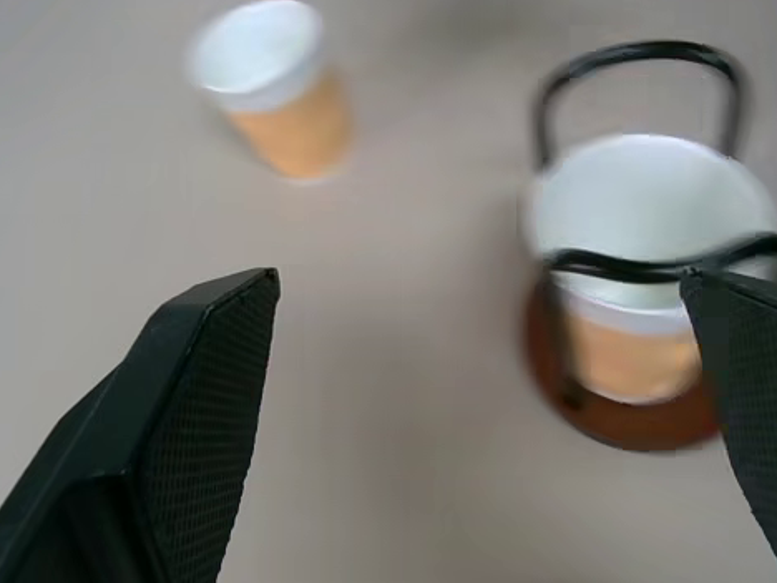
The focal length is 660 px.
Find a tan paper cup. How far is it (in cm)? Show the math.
Position in the image: (261, 62)
Edge pixels: (225, 15), (348, 150)
Size in the image = √((348 - 225)² + (150 - 15)²) = 183 px
True size ≈ 10.0 cm
Depth = focal length · true size / size in the image = 660 · 10.0 / 183 = 36.1 cm
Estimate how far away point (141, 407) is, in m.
0.063
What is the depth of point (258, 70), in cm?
33.6
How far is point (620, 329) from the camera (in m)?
0.204
